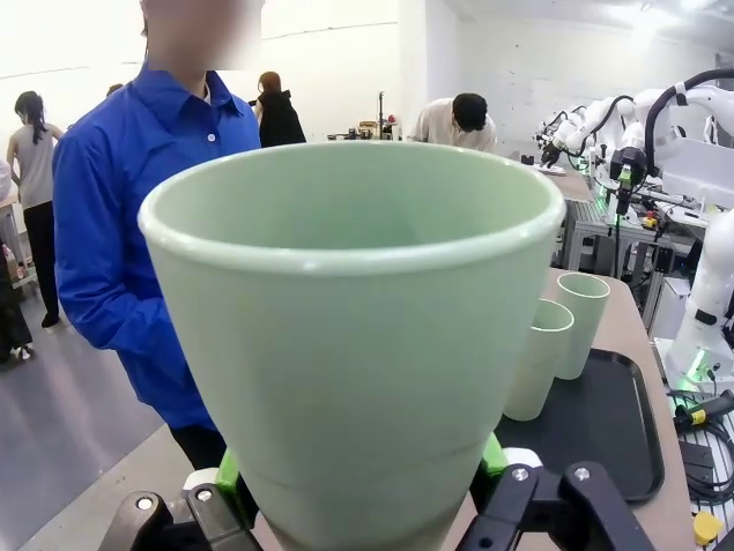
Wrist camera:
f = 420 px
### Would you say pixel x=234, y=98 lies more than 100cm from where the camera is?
No

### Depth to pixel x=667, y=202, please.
Around 206.9cm

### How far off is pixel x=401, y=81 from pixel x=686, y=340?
Around 387.6cm

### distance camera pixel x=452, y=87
Around 422.4cm

